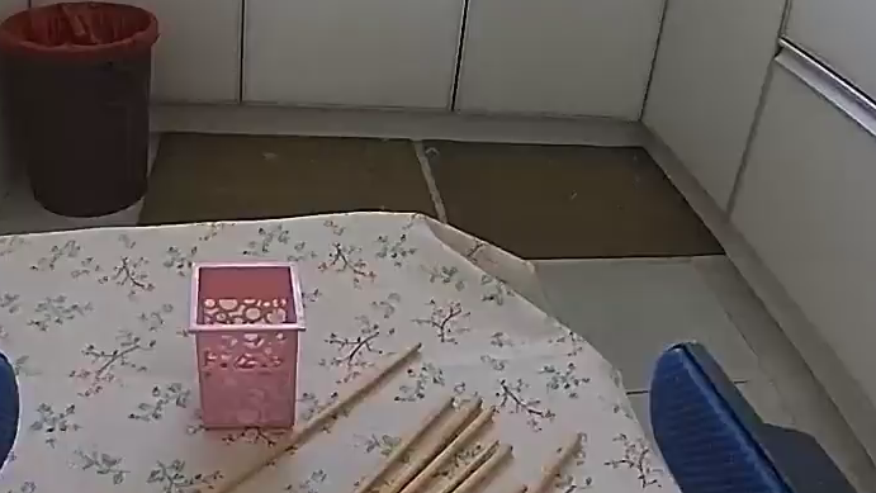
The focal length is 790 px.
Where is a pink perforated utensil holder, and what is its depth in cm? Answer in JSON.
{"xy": [250, 340], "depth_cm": 50.8}
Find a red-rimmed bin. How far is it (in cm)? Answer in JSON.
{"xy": [74, 66], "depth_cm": 111.2}
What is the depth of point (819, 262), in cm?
94.3
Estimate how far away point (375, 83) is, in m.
1.478
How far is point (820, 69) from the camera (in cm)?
95.0
